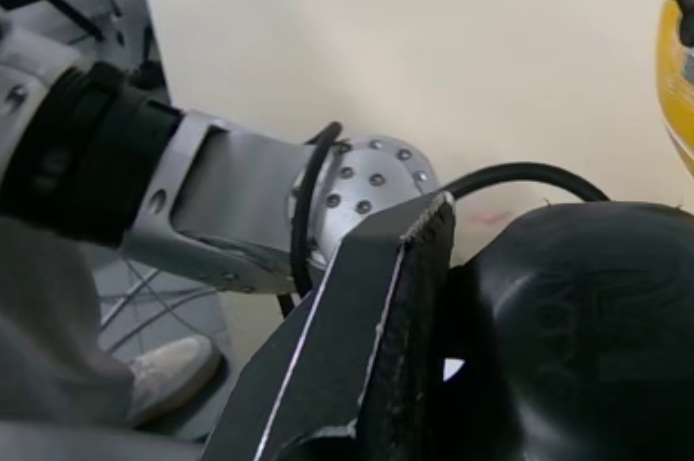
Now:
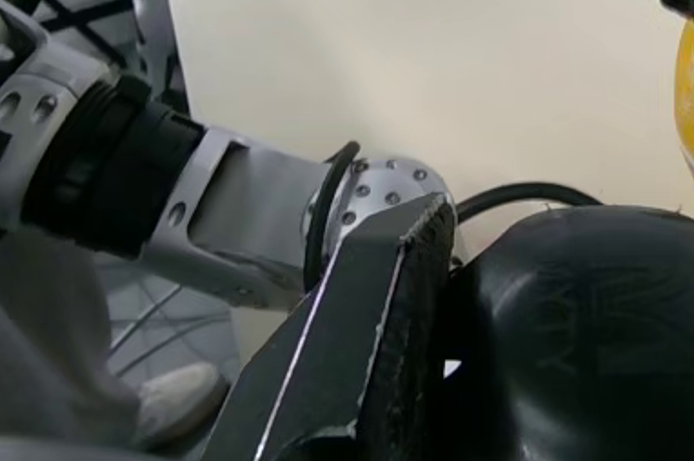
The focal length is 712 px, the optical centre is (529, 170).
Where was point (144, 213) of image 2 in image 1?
[124, 201]
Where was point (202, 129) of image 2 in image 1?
[180, 114]
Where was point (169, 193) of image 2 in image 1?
[149, 180]
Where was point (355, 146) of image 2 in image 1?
[337, 126]
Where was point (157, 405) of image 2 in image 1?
[151, 379]
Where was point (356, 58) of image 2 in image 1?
[336, 31]
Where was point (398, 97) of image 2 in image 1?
[380, 70]
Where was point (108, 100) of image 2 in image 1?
[81, 89]
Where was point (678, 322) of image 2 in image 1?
on the gripper
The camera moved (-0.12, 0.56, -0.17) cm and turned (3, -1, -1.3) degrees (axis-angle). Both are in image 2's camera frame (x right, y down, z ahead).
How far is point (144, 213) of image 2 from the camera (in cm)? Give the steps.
In image 1: (124, 201)
Lens distortion: small
With the camera's turn undone = (124, 201) rotated by (-3, 1, 1.3) degrees = (138, 229)
Shift in y = 229 − 213 = 16 px
Pixels from centre = 229 − 170 = 59 px
Depth = (focal length × move down − pixels from centre × move ahead) / shift = (712 × 0.56 − 59 × (-0.17)) / 16 = (398.72 − (-10.03)) / 16 = 408.75 / 16 = 25.5 cm
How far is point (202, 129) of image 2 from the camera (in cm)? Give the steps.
In image 1: (180, 114)
Lens distortion: small
With the camera's turn undone = (180, 114) rotated by (-3, 1, 1.3) degrees = (197, 144)
Shift in y = 144 − 129 = 15 px
Pixels from centre = 144 − 170 = -26 px
Depth = (focal length × move down − pixels from centre × move ahead) / shift = (712 × 0.56 − (-26) × (-0.17)) / 15 = (398.72 − 4.42) / 15 = 394.3 / 15 = 26.3 cm
